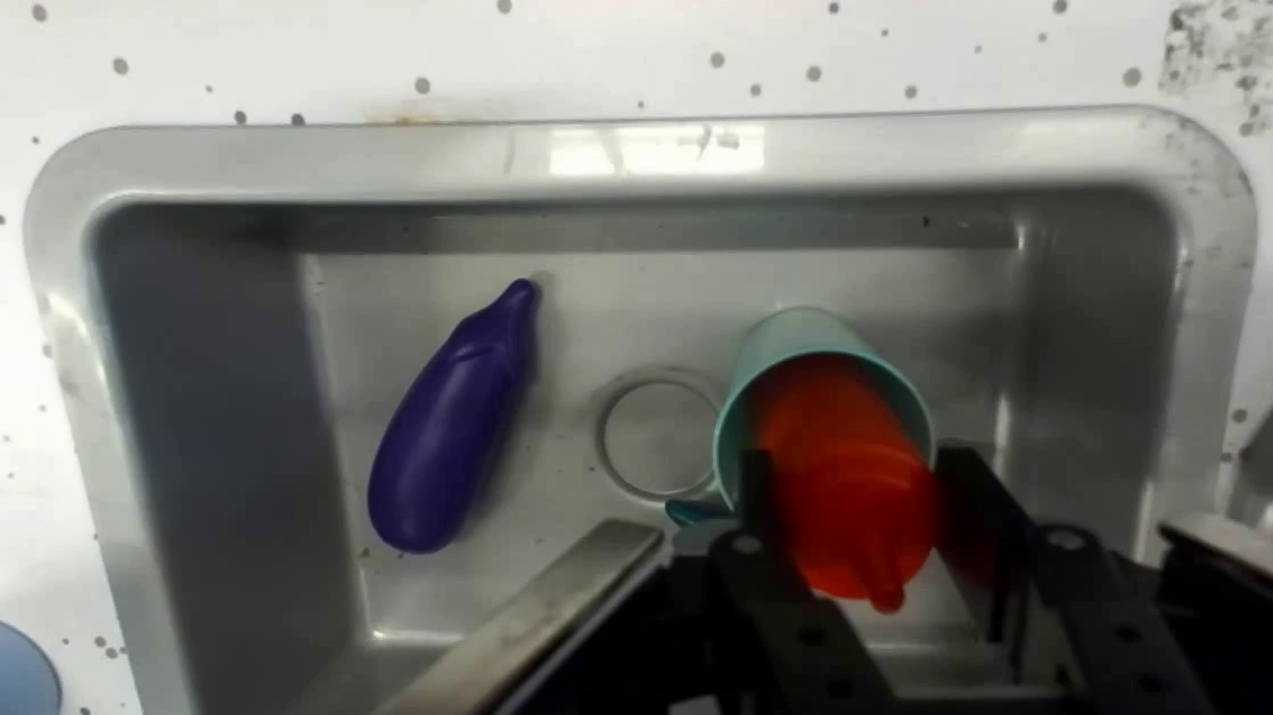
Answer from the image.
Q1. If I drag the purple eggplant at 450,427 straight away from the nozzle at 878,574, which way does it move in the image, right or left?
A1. Left

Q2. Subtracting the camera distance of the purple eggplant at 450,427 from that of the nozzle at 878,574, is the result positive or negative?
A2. Negative

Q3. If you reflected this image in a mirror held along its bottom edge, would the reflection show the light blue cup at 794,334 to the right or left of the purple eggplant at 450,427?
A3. Right

